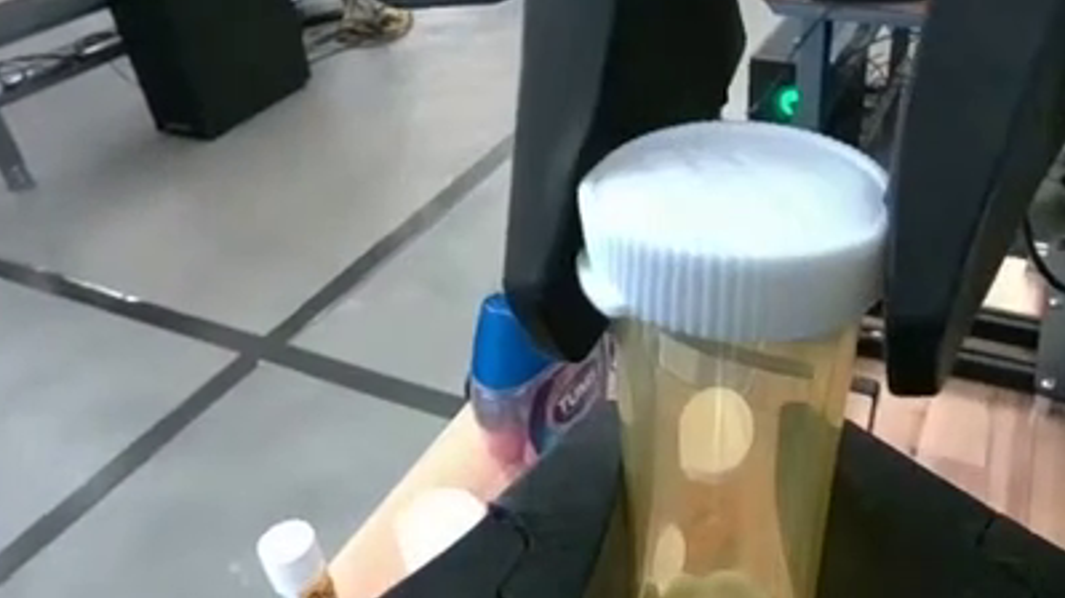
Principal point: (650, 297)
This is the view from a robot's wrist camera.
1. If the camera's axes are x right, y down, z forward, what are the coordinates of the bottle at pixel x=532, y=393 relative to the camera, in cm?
(-4.9, 4.2, 36.8)
